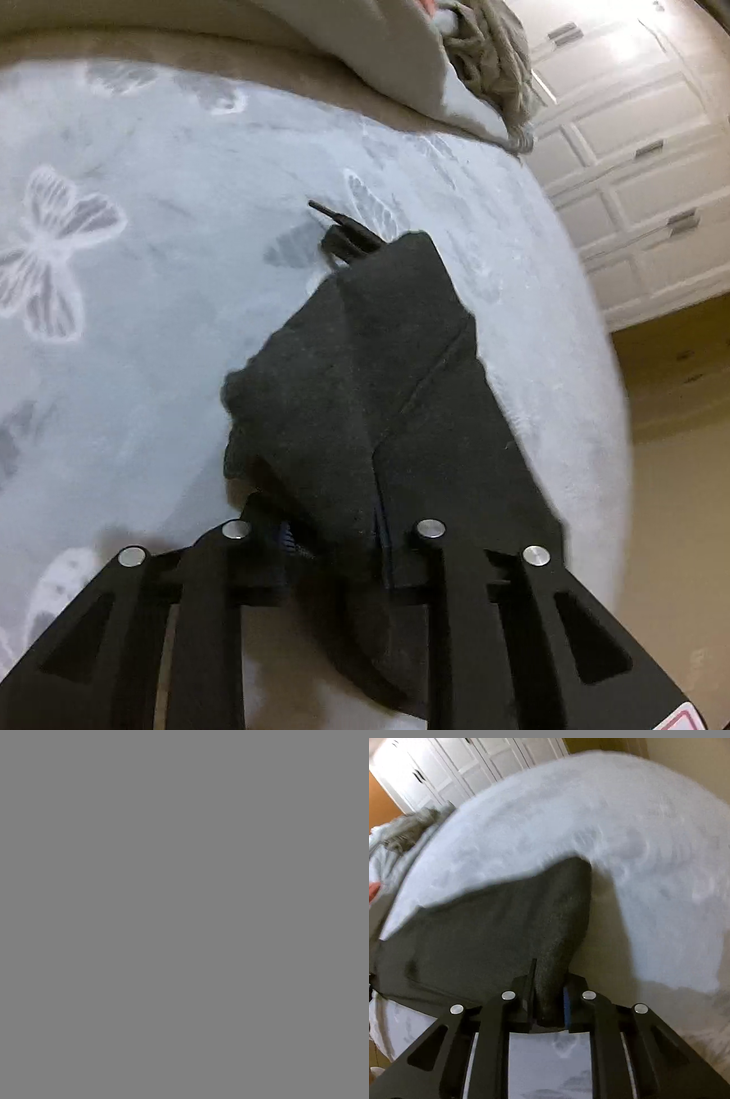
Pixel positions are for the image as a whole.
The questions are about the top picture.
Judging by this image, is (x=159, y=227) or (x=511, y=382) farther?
(x=511, y=382)

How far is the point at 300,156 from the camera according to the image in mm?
182

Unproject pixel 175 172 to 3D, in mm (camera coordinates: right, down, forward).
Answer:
(-82, -87, 119)

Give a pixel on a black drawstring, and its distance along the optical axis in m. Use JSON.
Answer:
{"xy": [340, 223], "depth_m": 0.169}

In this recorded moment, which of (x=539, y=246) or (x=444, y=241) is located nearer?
(x=444, y=241)

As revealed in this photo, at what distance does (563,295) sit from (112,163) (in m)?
0.762

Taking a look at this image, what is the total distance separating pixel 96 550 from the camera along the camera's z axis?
6.7 centimetres

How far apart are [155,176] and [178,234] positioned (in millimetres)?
33

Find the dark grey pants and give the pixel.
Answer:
(381, 359)

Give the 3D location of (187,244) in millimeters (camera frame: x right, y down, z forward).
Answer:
(-68, -48, 117)

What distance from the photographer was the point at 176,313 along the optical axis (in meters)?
0.107

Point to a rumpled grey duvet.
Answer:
(381, 50)

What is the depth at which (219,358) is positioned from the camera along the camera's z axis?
11.5 centimetres

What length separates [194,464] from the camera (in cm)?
9.8

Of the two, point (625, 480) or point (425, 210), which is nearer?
point (425, 210)

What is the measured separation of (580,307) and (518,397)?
2.241ft

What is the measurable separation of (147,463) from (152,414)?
0.051 feet

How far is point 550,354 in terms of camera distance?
0.423 m

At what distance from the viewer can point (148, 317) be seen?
0.099m

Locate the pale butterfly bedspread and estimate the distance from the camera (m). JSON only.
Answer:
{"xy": [110, 280], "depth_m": 0.092}

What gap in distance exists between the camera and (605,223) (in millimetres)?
1544

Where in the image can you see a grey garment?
[487, 50]
